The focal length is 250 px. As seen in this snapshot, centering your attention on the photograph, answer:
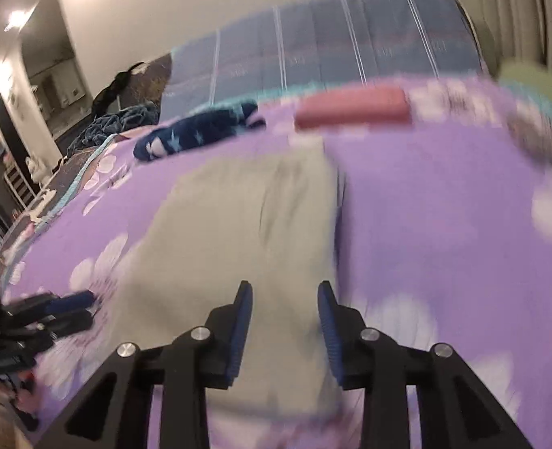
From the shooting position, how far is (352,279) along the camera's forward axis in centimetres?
16.8

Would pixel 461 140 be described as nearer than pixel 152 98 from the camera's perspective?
Yes

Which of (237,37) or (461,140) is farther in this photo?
(237,37)

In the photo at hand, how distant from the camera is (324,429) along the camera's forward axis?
10.6 cm

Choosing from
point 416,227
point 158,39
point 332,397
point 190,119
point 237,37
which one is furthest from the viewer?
point 158,39

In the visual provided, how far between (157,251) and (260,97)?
810mm

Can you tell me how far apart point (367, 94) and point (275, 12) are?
825 mm

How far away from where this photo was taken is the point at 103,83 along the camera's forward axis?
133.6 cm

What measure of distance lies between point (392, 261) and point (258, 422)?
0.473 feet

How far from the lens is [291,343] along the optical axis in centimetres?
15.2

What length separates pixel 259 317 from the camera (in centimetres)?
17.3

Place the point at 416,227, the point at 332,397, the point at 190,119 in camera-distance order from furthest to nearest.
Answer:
the point at 190,119 > the point at 416,227 > the point at 332,397

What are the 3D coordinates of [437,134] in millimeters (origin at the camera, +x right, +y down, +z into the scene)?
(216, -121, 268)

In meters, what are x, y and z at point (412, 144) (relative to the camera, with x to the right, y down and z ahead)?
(0.168, -0.099, 0.265)

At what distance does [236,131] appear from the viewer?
21.10 inches

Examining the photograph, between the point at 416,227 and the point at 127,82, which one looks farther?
the point at 127,82

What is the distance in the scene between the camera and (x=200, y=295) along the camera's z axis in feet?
0.666

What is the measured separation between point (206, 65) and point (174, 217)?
100.1 cm

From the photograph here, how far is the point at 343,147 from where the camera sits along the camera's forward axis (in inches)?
11.79

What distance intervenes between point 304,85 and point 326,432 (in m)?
0.987

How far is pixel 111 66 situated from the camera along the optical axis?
1.234 meters

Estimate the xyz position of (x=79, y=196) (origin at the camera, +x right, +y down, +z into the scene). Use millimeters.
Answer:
(-637, -88, 621)

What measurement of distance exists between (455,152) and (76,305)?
433mm
